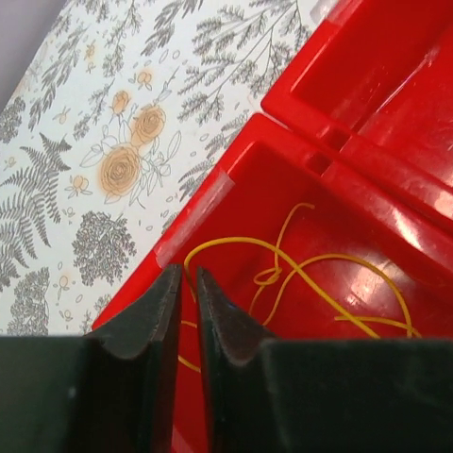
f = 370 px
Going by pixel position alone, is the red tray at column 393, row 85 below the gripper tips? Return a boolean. False
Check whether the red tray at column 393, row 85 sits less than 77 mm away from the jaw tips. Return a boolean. False
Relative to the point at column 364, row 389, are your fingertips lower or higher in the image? Higher
